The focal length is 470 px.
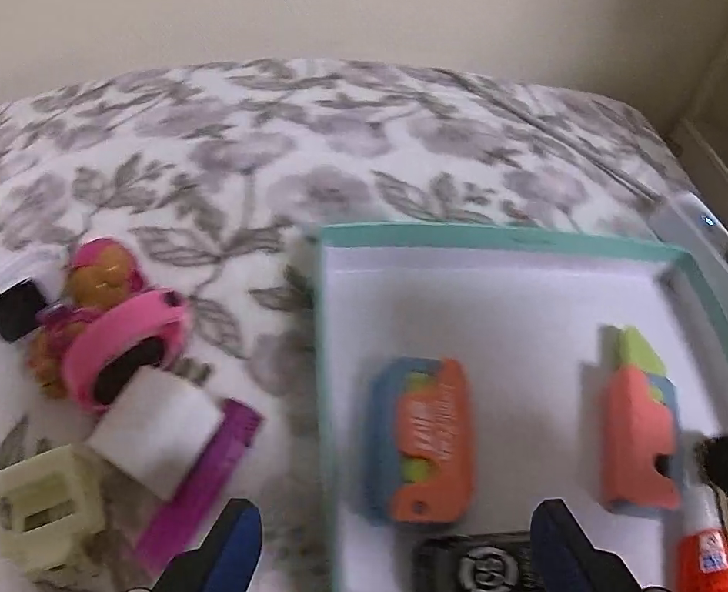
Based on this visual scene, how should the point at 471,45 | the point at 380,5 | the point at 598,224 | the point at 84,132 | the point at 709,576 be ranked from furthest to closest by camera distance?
the point at 471,45, the point at 380,5, the point at 84,132, the point at 598,224, the point at 709,576

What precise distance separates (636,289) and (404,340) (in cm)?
15.4

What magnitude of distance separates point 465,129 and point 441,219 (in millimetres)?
113

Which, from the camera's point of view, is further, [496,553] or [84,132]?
[84,132]

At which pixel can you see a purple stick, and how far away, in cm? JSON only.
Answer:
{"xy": [199, 487], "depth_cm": 16.3}

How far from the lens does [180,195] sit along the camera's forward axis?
0.275 meters

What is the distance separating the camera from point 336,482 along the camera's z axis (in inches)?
6.22

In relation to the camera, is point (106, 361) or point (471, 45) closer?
point (106, 361)

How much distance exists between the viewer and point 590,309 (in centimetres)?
24.2

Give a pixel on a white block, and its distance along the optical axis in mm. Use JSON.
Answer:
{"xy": [157, 429], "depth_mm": 153}

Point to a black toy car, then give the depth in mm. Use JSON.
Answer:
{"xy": [480, 576], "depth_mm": 130}

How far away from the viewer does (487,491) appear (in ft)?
0.576

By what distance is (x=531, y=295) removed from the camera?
24.4 cm

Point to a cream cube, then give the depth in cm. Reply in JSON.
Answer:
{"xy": [41, 510], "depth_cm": 15.3}

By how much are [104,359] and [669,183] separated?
44.0cm

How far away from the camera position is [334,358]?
0.690 ft

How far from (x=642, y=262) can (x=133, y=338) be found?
274 mm

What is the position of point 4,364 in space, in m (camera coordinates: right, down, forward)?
(-0.191, 0.025, 0.196)

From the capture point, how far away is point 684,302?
0.820ft

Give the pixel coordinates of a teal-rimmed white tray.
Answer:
(330, 395)

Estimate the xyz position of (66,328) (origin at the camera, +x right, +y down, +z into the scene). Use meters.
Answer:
(-0.135, 0.008, 0.184)

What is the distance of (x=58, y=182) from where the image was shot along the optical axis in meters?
0.282

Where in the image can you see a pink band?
(123, 342)
